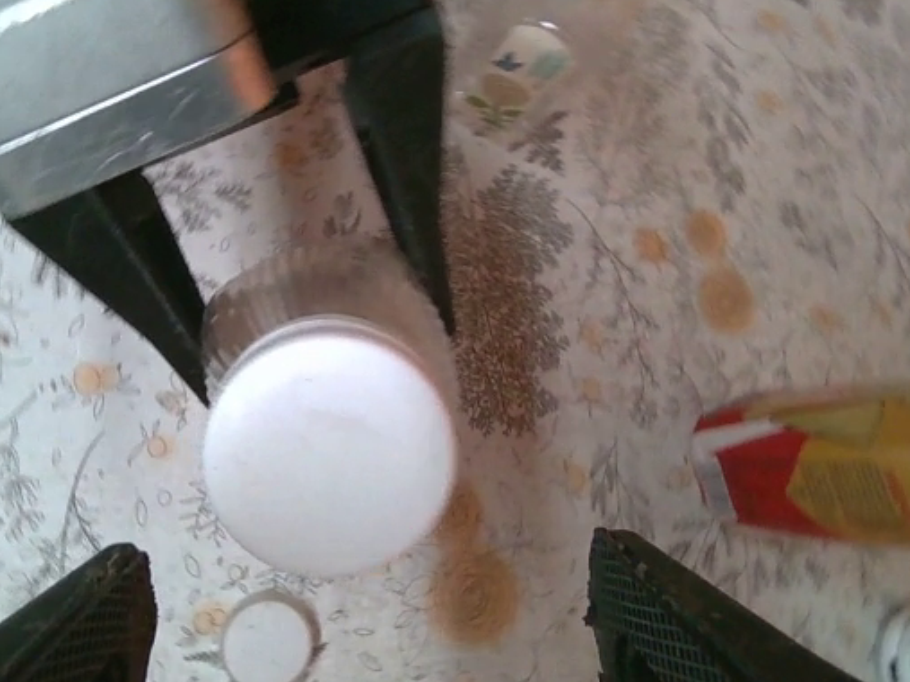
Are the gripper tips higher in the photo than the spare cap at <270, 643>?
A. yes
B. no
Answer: A
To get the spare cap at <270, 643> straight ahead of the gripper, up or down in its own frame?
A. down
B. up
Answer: A
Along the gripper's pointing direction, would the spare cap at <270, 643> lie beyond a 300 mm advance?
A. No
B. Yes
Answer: A
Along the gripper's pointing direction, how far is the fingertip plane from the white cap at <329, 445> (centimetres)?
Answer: 1.4 cm
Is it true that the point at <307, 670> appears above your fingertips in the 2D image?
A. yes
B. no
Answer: B
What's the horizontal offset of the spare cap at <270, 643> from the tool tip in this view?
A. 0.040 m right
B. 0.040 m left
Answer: B
